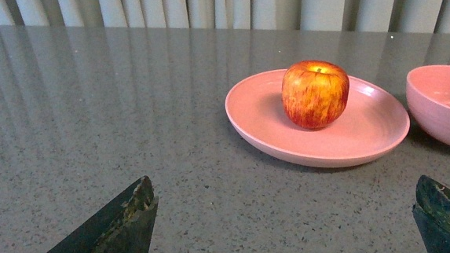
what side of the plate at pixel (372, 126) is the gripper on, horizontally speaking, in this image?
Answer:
left
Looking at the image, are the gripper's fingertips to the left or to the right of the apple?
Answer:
left
